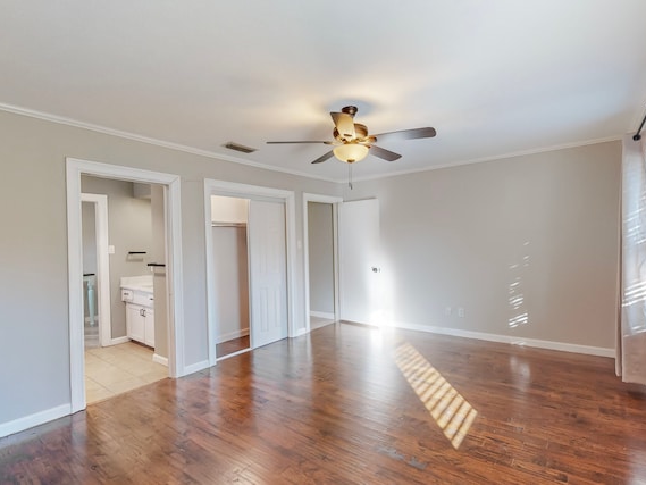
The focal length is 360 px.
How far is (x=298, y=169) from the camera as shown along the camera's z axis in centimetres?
497

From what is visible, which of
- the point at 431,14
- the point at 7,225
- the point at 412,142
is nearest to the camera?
the point at 431,14

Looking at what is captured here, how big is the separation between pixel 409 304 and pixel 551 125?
295 cm

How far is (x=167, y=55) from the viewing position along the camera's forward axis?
2.01m

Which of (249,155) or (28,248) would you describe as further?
(249,155)

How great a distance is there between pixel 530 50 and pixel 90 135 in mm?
3365

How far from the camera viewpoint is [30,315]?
2.74 meters

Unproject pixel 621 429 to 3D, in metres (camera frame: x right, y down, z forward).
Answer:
(2.07, 1.30, 2.46)

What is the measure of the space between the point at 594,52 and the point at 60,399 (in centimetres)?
447

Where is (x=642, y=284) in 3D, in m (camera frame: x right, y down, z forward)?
(2.64, 0.35, 2.95)

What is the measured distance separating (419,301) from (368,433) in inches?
116

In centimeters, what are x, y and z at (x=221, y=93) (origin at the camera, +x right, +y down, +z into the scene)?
(-71, -105, 252)

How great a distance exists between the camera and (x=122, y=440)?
8.29 feet

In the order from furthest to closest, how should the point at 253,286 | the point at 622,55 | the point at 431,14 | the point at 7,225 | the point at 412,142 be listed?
the point at 253,286 → the point at 412,142 → the point at 7,225 → the point at 622,55 → the point at 431,14

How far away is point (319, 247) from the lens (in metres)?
6.28

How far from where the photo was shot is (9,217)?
2651 mm

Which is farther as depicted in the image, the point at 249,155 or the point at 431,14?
the point at 249,155

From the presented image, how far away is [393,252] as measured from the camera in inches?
214

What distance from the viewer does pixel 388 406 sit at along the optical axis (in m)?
2.92

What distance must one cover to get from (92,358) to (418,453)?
3995mm

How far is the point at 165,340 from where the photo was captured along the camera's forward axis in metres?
4.06

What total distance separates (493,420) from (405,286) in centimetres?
279
